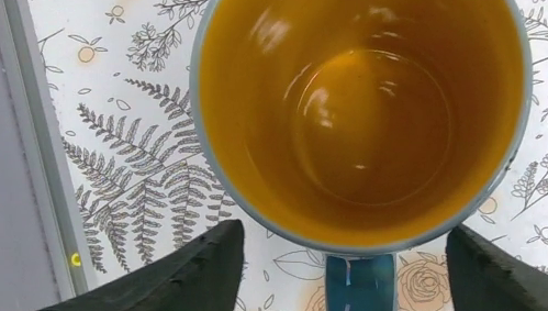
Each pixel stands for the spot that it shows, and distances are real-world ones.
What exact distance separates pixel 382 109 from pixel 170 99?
0.412 ft

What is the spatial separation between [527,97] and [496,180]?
0.021 metres

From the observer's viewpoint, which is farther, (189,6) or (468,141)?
(189,6)

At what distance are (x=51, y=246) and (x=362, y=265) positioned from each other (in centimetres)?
23.4

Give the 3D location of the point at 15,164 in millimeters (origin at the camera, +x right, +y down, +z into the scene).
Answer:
(-152, 6, 308)

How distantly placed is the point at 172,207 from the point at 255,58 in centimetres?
12.8

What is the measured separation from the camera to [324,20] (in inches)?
5.75

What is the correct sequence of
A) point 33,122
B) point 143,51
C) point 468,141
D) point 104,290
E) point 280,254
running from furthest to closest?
point 33,122, point 143,51, point 280,254, point 468,141, point 104,290

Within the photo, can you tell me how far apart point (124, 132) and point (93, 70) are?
0.036m

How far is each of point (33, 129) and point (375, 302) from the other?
242 mm

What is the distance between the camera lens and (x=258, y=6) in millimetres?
130

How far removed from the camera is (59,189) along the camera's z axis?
0.880 feet

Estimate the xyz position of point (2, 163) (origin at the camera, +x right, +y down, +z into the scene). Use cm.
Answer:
(-15.5, 0.5, 30.1)

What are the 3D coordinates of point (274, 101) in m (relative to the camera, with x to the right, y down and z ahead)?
(0.001, -0.017, 0.153)

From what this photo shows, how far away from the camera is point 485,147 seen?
0.375ft

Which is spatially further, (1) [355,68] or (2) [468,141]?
(1) [355,68]

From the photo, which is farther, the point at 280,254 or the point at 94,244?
the point at 94,244

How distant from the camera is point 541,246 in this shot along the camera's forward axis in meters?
0.201

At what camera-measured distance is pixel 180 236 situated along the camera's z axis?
24.5cm

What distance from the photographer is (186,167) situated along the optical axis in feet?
0.807

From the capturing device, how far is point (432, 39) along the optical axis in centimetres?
13.8

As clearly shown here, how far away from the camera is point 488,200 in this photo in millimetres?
208

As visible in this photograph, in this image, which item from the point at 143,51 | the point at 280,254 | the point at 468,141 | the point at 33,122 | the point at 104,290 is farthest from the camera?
the point at 33,122
